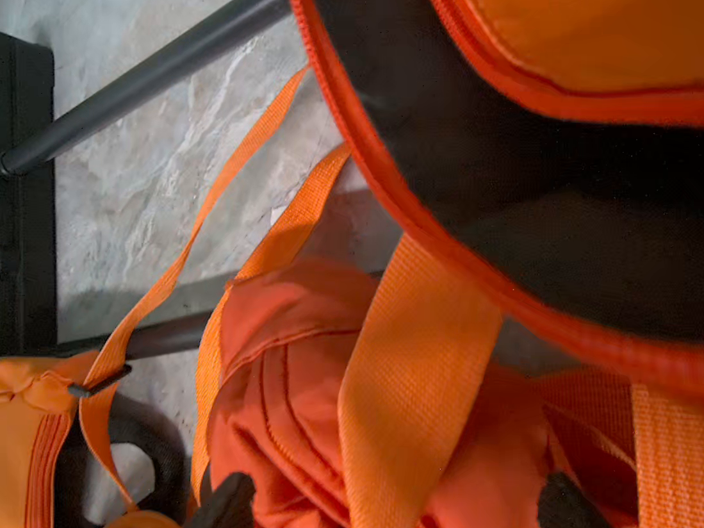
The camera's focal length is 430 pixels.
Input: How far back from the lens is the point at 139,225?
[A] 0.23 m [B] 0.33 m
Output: B
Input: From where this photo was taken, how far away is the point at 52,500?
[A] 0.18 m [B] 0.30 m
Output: B
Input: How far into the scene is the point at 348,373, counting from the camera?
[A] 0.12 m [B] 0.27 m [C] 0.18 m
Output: A
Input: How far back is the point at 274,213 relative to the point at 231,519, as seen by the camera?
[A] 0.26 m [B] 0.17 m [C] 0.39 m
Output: B
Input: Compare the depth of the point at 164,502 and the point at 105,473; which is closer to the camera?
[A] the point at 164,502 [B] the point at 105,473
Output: A
